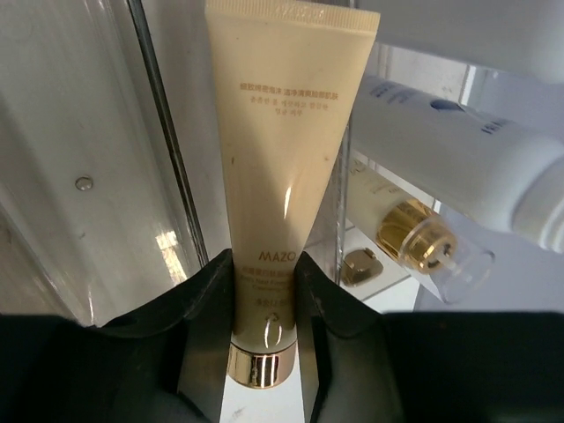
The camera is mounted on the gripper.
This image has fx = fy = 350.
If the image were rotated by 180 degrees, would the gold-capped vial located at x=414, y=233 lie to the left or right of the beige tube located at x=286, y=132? Left
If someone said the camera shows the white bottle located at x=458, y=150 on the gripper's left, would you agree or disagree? Disagree
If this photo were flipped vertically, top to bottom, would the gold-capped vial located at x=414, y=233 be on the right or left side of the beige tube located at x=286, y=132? Right
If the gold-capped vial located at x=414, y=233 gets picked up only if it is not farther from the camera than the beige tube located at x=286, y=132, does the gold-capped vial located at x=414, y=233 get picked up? No
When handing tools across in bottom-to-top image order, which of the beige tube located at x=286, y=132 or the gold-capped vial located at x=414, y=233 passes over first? The gold-capped vial
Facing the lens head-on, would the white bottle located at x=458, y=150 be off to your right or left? Left
